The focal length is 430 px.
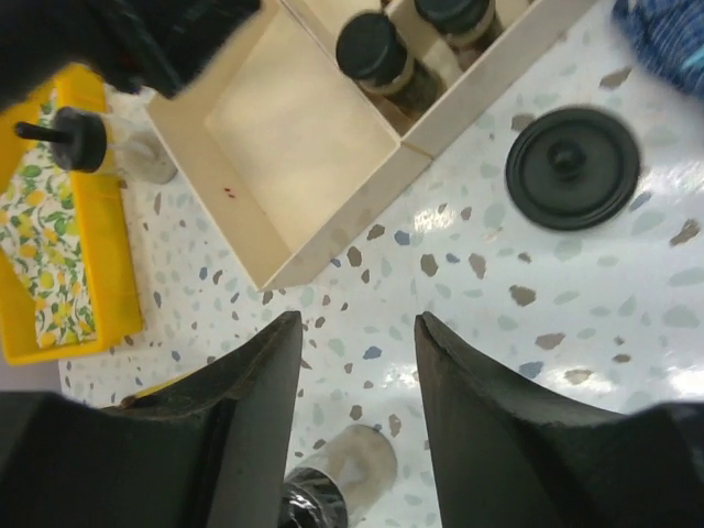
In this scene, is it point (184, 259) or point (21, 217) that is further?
point (21, 217)

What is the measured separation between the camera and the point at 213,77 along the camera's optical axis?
43.5 cm

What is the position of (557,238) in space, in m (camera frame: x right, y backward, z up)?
(0.144, -0.315, 0.024)

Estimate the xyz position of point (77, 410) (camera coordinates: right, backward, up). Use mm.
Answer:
(-26, -40, -13)

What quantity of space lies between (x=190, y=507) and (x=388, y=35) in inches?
10.18

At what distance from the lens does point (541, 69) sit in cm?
31.4

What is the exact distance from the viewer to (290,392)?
5.17 inches

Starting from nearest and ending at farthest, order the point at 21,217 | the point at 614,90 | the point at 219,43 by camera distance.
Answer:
the point at 219,43
the point at 614,90
the point at 21,217

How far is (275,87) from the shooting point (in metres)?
0.424

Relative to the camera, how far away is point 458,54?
28.2 cm

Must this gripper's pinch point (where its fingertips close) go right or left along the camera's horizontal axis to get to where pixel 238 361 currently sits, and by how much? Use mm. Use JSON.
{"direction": "left", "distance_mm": 27}

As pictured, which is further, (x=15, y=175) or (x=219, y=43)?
(x=15, y=175)

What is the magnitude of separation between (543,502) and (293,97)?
1.379 ft

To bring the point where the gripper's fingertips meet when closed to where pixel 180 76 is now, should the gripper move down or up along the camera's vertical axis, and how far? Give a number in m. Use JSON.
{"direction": "up", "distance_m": 0.123}

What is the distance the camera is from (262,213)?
0.435 metres

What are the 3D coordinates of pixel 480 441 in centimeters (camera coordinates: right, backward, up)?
(2.0, -7.1, -2.8)

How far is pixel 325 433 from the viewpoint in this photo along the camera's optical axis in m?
0.424

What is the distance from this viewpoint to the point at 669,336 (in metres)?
0.286

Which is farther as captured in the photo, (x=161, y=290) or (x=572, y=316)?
(x=161, y=290)

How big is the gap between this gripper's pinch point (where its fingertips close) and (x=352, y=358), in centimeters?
26.3

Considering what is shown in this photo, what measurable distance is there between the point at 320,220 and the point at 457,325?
0.159 meters

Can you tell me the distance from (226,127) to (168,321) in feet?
0.796

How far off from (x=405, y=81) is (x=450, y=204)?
4.18 inches

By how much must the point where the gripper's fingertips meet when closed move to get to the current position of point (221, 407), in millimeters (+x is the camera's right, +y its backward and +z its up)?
(-22, 78, -5)

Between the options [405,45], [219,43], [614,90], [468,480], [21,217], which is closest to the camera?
[468,480]

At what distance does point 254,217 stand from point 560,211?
0.948 feet

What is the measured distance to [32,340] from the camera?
2.036 feet
